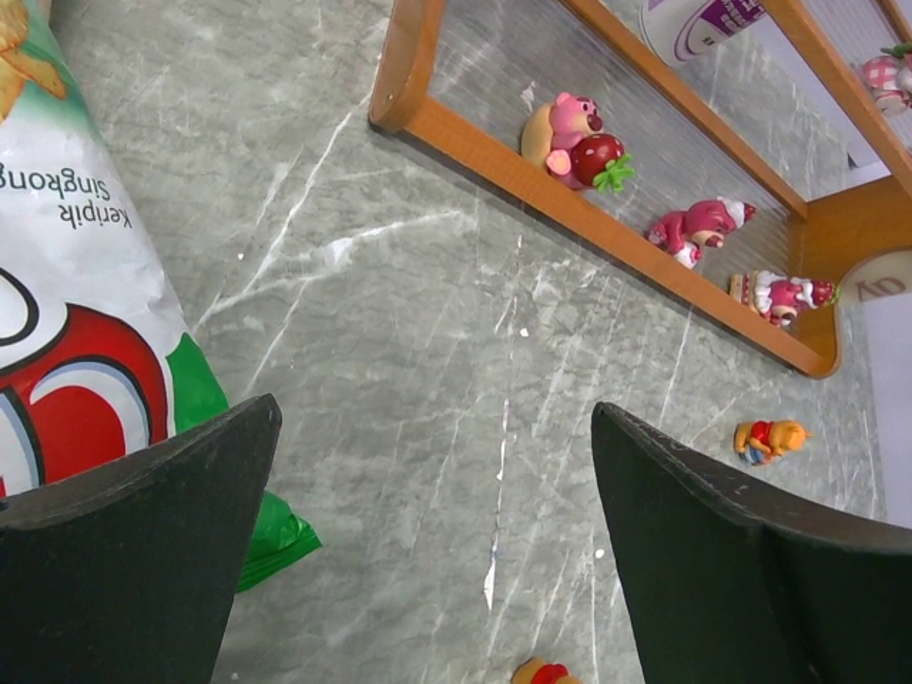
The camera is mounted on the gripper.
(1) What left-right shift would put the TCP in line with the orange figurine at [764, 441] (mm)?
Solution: right: 249
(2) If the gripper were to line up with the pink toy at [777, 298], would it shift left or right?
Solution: right
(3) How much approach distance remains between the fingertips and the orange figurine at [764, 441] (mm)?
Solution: 142
